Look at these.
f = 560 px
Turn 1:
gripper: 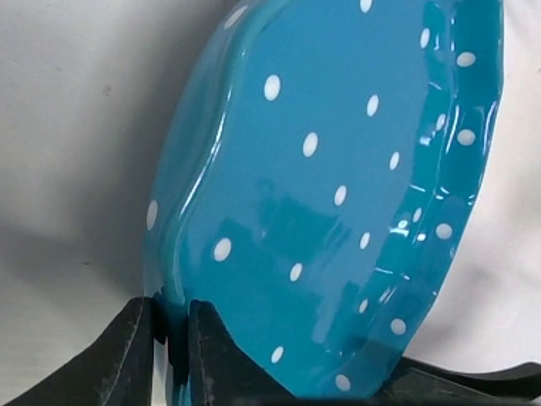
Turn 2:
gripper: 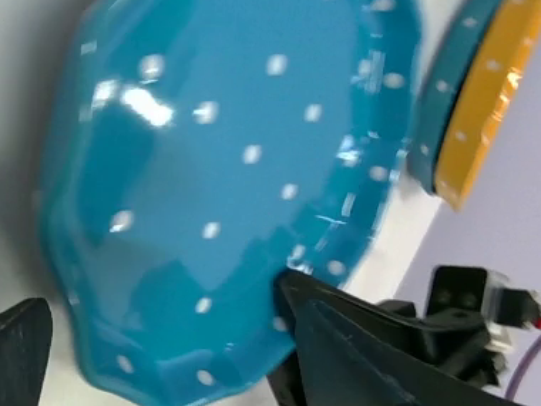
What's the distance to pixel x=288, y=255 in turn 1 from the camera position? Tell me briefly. 190 mm, roughly.
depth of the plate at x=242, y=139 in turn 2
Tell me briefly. Roughly 221 mm from the viewpoint.
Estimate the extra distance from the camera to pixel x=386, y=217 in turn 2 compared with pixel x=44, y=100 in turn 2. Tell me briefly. 363 mm, approximately.
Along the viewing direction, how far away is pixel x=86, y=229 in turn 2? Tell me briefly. Roughly 163 mm from the viewpoint.
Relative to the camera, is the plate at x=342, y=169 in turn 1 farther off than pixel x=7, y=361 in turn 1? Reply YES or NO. YES
